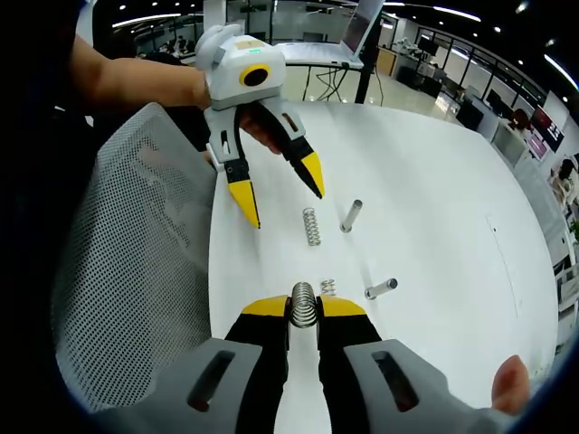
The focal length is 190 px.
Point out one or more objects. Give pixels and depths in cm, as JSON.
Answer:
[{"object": "held spring", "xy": [303, 297], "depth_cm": 12.0}]

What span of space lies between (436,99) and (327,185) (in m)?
5.14

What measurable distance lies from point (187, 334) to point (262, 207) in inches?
8.23

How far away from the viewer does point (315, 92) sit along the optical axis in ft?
5.95

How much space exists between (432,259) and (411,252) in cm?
4.4

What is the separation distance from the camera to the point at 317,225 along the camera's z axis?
10.33 inches

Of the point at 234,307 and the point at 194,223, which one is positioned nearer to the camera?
the point at 234,307

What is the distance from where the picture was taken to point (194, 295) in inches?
8.74

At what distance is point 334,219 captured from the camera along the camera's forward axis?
0.886 feet

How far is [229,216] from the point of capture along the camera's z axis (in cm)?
26.5

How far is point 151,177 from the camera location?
0.627 feet

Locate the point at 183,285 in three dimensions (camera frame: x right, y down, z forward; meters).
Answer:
(-0.150, 0.093, 0.209)

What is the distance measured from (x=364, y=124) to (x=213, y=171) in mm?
378

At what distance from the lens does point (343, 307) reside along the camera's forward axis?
0.09 m

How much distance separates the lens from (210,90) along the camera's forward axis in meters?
0.13

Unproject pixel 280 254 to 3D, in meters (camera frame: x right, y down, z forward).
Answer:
(-0.021, 0.050, 0.237)

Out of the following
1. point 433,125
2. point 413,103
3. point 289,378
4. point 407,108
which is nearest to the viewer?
point 289,378
